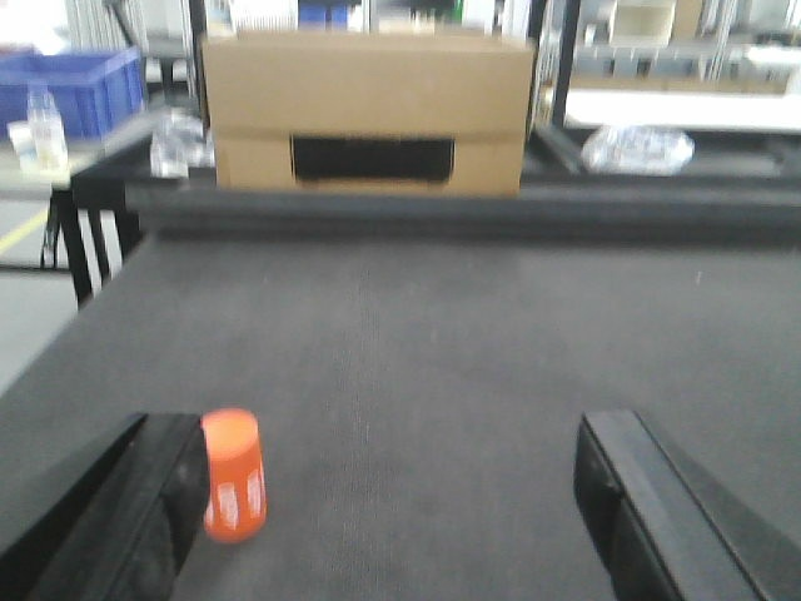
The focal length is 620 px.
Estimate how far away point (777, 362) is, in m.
0.665
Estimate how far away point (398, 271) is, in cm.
83.7
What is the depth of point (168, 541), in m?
0.089
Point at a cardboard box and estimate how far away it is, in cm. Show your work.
Pixel: (364, 113)
Endpoints: (208, 107), (526, 115)
Apparent size = sqrt((526 - 208)**2 + (115 - 107)**2) = 318 px
Physical size ~ 44.7 cm
Depth = focal length * physical size / apparent size = 620 * 44.7 / 318 = 87.2 cm
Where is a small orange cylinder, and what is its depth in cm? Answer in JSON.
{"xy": [234, 473], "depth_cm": 41.5}
